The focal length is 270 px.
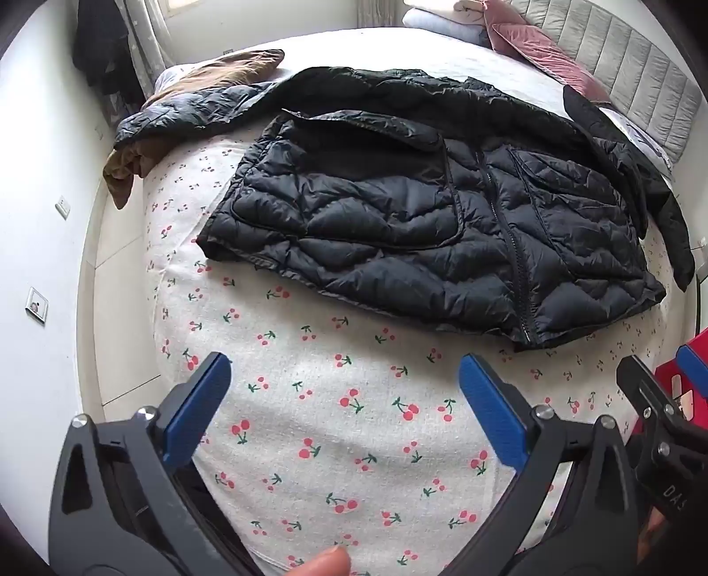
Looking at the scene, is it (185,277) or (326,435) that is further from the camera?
(185,277)

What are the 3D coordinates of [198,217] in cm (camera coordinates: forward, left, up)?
(23.5, 14.1, 6.4)

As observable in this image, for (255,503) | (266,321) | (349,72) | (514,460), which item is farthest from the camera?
(349,72)

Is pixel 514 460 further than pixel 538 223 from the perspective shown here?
No

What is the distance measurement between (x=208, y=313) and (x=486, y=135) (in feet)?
1.173

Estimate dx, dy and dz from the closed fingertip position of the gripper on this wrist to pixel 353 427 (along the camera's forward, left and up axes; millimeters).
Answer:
(19, -6, -53)

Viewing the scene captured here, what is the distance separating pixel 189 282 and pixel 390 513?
0.225 meters

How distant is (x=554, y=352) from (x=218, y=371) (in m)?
0.245

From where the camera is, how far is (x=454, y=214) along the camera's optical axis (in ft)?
0.677

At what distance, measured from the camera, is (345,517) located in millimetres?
117

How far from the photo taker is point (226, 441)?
140 mm

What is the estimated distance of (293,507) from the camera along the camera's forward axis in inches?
4.71

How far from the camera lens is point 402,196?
0.701 feet

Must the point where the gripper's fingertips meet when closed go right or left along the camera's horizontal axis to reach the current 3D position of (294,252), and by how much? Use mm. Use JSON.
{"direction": "left", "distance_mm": 35}

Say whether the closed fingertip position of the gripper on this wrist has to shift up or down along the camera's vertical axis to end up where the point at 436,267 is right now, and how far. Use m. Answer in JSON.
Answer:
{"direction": "up", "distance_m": 0.046}

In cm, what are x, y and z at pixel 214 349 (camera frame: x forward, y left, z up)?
(17.5, 9.1, -4.7)

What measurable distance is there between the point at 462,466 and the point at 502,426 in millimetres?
93

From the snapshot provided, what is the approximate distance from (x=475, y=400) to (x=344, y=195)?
17.5 centimetres

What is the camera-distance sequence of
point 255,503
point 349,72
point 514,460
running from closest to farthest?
point 514,460
point 255,503
point 349,72

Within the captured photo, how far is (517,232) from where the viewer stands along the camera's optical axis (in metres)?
0.197

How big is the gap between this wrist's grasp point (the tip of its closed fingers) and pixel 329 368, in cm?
4.7

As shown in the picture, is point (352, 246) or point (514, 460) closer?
point (514, 460)

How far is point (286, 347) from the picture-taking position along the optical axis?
179 millimetres

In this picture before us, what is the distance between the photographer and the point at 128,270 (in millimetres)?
726

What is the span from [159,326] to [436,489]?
0.777 feet

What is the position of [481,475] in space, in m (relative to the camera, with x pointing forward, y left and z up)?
(0.127, -0.089, -0.124)

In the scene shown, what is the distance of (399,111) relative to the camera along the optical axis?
0.279 metres
